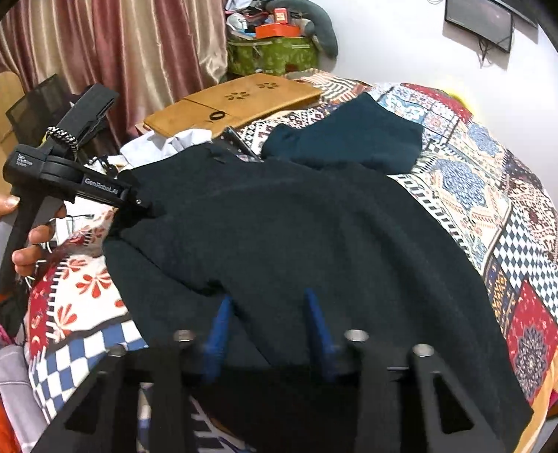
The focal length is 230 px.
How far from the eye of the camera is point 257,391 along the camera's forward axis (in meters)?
0.085

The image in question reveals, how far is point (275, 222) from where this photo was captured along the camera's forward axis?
16.4 cm

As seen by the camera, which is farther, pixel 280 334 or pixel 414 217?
pixel 414 217

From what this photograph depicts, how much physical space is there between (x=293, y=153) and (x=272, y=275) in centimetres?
26.9

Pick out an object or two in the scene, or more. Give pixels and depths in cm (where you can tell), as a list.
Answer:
- pants [292,243]: 14.9 cm
- patterned bedspread [478,198]
- curtain [125,46]

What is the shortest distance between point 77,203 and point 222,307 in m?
0.684

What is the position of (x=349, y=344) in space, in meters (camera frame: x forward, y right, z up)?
(0.071, 0.026, -0.042)

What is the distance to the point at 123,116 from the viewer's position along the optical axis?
42.81 inches

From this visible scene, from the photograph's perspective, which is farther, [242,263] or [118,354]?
[242,263]

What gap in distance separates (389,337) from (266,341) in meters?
0.068

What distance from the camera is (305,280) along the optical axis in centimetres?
12.9

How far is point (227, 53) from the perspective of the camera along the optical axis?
1.308 m

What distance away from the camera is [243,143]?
14.84 inches

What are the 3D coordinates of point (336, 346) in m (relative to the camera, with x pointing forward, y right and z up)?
(0.071, 0.021, -0.042)

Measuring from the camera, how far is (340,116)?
0.441 meters

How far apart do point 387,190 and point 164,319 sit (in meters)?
0.202

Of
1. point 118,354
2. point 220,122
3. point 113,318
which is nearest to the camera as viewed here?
point 118,354

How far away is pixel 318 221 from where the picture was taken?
0.158 metres
